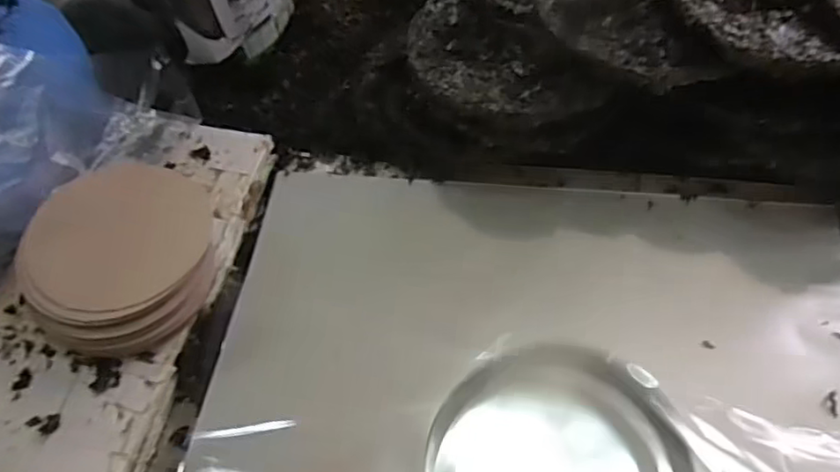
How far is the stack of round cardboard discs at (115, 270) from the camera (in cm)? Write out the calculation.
Endpoints: (13, 268), (217, 268)
Physical span ≈ 16.6 cm
Apparent span = 217 - 13 = 204 px
Focal length ≈ 610 px
Depth = focal length * physical span / apparent span = 610 * 16.6 / 204 = 49.6 cm
